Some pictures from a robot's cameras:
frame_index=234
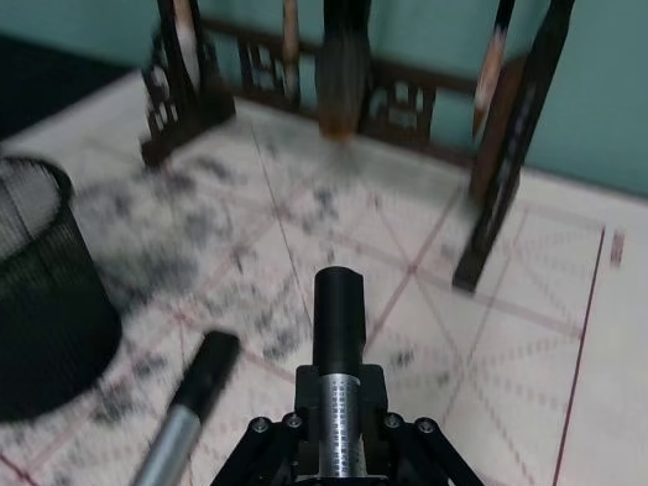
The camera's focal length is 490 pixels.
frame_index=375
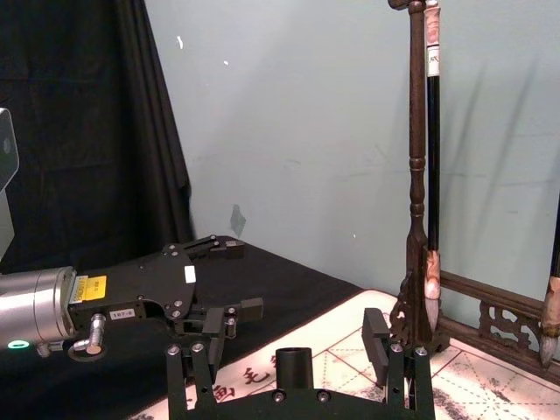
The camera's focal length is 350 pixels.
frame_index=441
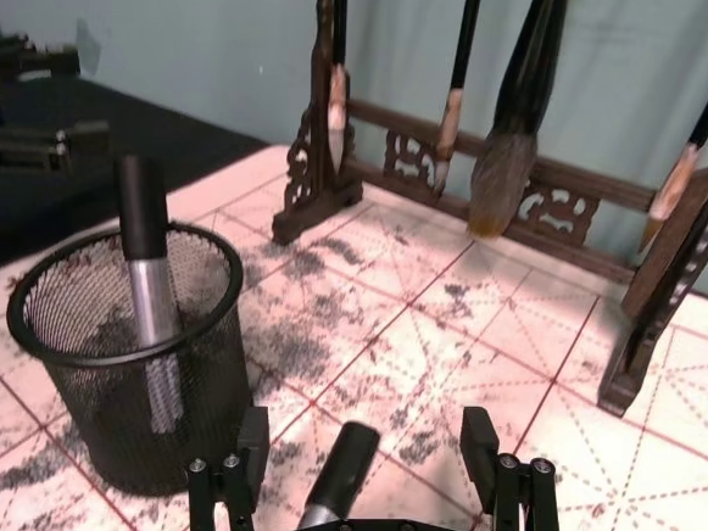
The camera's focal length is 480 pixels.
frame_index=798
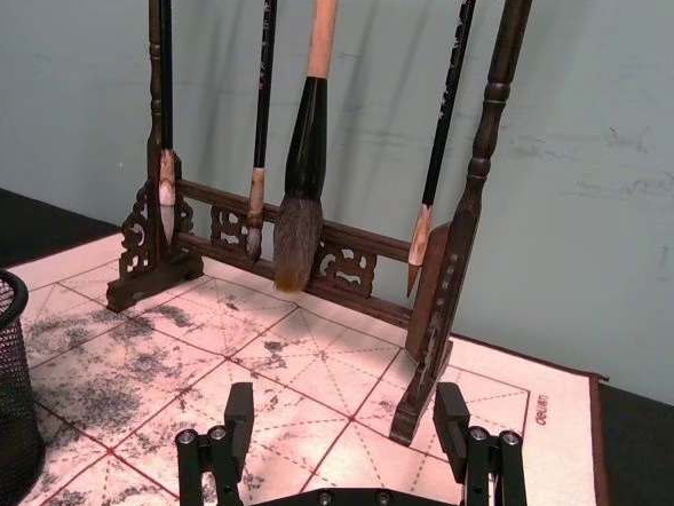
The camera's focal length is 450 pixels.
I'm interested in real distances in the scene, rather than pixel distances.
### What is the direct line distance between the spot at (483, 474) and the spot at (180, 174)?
The distance is about 31 centimeters.

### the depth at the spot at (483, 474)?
14 centimeters or so.

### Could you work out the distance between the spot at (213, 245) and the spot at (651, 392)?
The distance is about 37 centimeters.

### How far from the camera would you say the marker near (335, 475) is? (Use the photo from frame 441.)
21 centimeters or so.

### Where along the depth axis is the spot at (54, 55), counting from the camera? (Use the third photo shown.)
About 30 centimeters from the camera.

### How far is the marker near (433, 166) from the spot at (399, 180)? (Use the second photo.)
~17 centimeters

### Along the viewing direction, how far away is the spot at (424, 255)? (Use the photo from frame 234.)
31 centimeters, roughly.

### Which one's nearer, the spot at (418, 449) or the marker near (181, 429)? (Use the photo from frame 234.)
The spot at (418, 449) is the nearer one.

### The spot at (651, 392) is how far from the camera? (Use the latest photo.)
Around 36 centimeters.

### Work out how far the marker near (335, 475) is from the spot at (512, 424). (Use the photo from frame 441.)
The distance is about 10 centimeters.

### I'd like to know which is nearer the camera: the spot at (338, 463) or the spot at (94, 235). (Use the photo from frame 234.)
The spot at (338, 463) is closer to the camera.

